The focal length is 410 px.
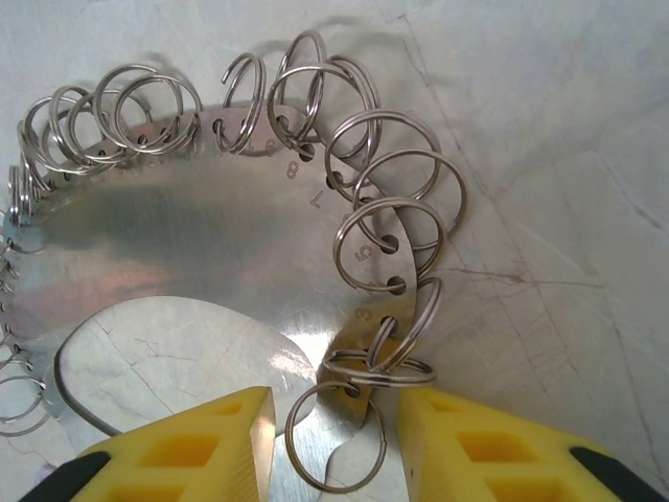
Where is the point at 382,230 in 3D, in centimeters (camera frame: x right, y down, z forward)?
(1.2, -0.5, 9.0)

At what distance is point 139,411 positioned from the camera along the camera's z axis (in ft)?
0.451

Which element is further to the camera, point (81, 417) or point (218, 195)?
point (81, 417)

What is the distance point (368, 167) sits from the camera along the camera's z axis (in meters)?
0.090

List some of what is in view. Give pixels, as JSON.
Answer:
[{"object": "keyring", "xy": [189, 241]}]

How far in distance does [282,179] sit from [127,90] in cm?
5.9

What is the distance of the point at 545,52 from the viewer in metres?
0.074

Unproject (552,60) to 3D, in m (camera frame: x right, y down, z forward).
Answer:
(0.040, -0.035, 0.074)

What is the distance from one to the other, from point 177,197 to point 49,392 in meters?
0.104

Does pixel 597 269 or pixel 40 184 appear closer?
pixel 597 269

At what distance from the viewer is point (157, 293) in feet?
0.415

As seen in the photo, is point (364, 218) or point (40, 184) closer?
point (364, 218)

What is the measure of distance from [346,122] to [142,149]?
0.064m

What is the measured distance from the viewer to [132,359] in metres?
0.136

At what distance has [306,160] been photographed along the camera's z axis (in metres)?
0.098

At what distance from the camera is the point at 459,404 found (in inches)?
3.11

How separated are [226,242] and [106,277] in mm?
53

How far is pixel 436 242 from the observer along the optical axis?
0.283 feet
